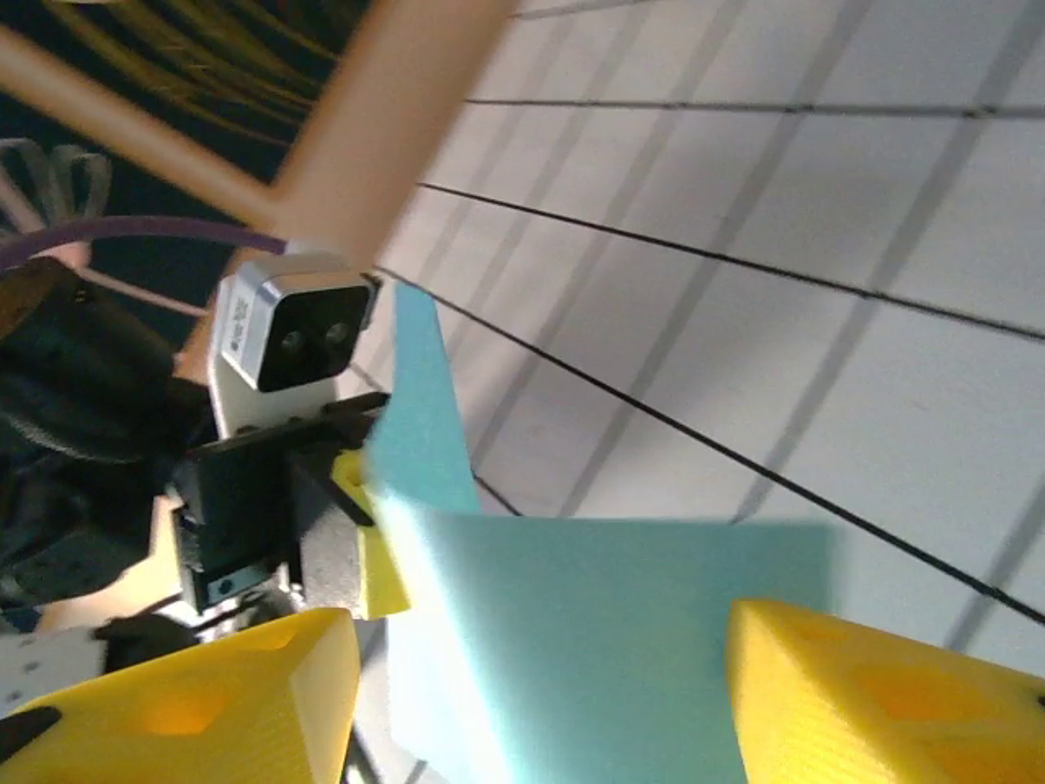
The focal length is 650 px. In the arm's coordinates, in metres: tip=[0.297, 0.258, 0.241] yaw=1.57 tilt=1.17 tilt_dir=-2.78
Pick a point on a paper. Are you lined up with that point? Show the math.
Paper: at (557, 652)
Going straight down, the gripper lands at: (571, 646)
Offset right in the image ≈ -0.004 m
Offset up in the image ≈ 0.000 m
Image right, in the arm's axes = (cos(yaw), sin(yaw)) = (cos(1.57), sin(1.57)) = (0.001, 1.000)
Image up, in the arm's axes = (-sin(yaw), cos(yaw)) = (-1.000, 0.001)
Move = offset right · image right + offset up · image up = -0.004 · (0.001, 1.000) + 0.000 · (-1.000, 0.001) = (0.000, -0.004) m
Target = tip + move = (0.297, 0.258) + (0.000, -0.004) = (0.297, 0.254) m
Distance to move = √(0.000² + (-0.004)²) = 0.004 m
Lined up (within 0.02 m)? 0.004 < 0.02, so yes
